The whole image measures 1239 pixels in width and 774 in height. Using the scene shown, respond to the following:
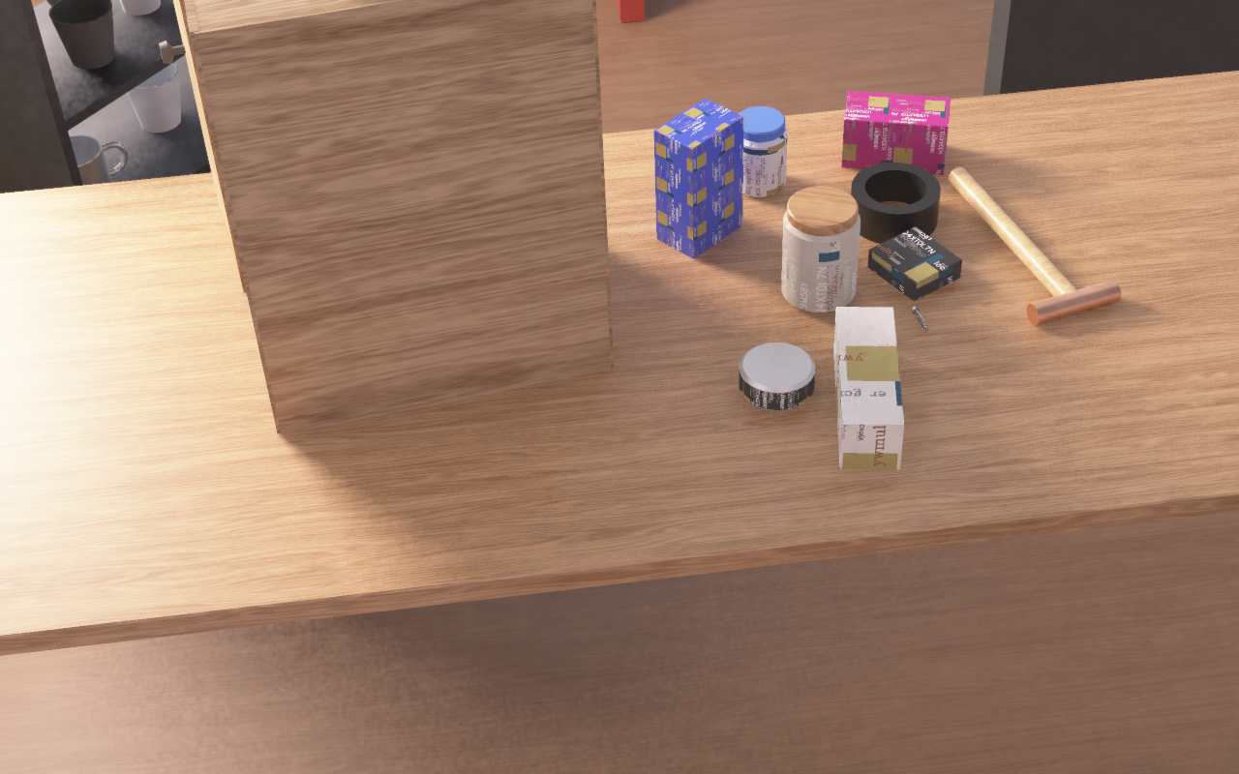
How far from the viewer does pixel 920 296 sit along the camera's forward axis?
2.16 metres

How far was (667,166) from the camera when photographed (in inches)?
85.83

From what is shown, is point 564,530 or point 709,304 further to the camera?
point 709,304

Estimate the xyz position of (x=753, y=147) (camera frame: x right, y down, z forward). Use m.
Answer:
(0.167, -0.299, 2.273)

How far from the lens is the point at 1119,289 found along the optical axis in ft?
6.99

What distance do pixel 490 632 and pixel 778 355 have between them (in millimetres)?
1030

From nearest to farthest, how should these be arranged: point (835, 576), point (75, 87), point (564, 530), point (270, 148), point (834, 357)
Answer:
point (270, 148) < point (564, 530) < point (834, 357) < point (75, 87) < point (835, 576)

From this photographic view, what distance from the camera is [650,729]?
2.75 m

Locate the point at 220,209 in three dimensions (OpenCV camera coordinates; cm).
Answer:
(-51.1, -22.7, 233.3)

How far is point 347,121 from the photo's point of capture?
5.873 feet

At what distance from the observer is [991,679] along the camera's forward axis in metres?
2.79

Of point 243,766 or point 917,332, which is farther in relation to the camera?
point 243,766

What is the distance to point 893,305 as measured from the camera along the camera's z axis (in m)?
2.16

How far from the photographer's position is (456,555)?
6.170ft

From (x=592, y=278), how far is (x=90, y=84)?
0.98 meters

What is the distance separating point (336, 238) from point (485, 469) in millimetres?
300

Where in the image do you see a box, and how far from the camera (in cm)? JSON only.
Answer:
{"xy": [699, 177], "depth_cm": 216.6}

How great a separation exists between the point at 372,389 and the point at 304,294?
0.16 meters
